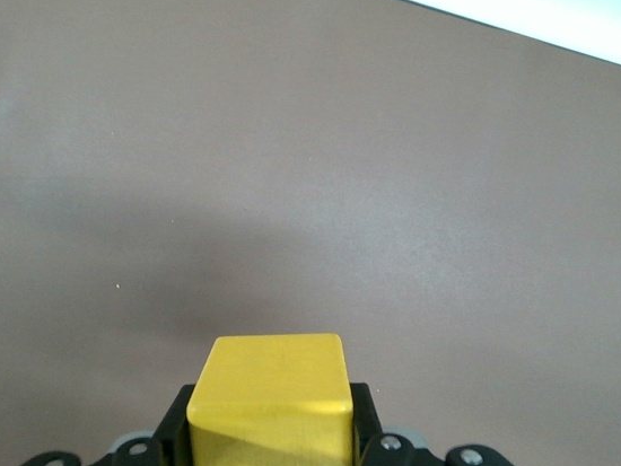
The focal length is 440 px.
<question>Compare the block located at [268, 369] with the point at [535, 439]: which one is closer to the camera?
A: the point at [535, 439] B: the block located at [268, 369]</question>
<answer>B</answer>
<question>Compare the point at [286, 405] with the point at [305, 182]: which one is closer to the camera?
A: the point at [305, 182] B: the point at [286, 405]</question>
<answer>B</answer>
<question>depth from camera for the point at [419, 19]
A: 0.847 meters B: 1.800 meters C: 0.399 meters</question>
<answer>C</answer>
<question>What distance is there between the point at [286, 405] and the block located at [268, 369]?
A: 0.022 meters B: 0.011 meters C: 0.006 meters</question>
<answer>A</answer>
